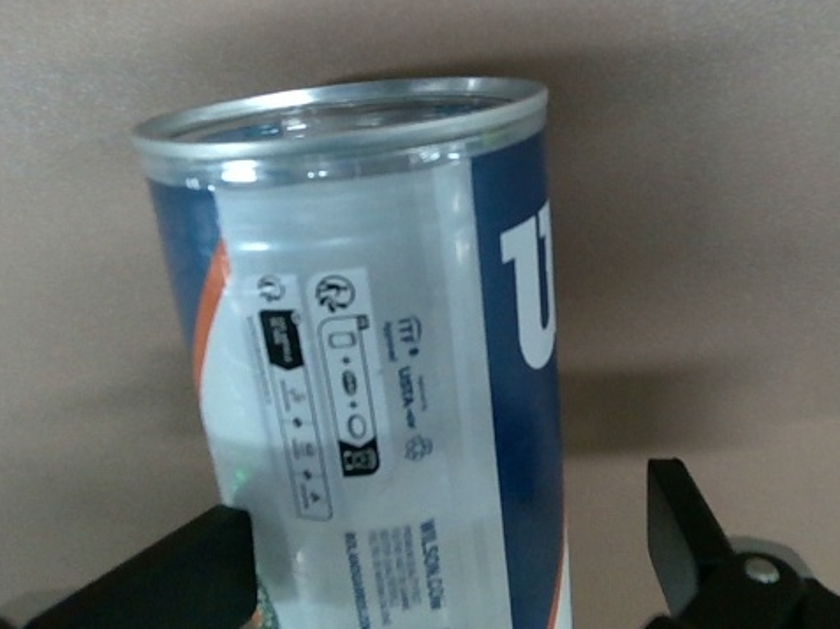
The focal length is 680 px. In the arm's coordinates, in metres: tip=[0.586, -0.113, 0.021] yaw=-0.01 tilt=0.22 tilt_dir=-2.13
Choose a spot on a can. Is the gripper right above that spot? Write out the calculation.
Can: pixel (365, 330)
Going straight down, the gripper lands at: (448, 472)
Gap right in the image ≈ -0.006 m
Gap up in the image ≈ 0.057 m
Image right, in the arm's axes = (cos(yaw), sin(yaw)) = (cos(-0.01), sin(-0.01)) = (1.000, -0.010)
Image up, in the arm's axes = (-sin(yaw), cos(yaw)) = (0.010, 1.000)
Move = gap right × image right + gap up × image up = -0.006 × (1.000, -0.010) + 0.057 × (0.010, 1.000) = (-0.005, 0.057) m
Target = tip + move = (0.586, -0.113) + (-0.005, 0.057) = (0.581, -0.056) m
Length of the move = √((-0.005)² + 0.057²) = 0.057 m
Lined up (within 0.02 m)? 0.057 ≥ 0.02, so no
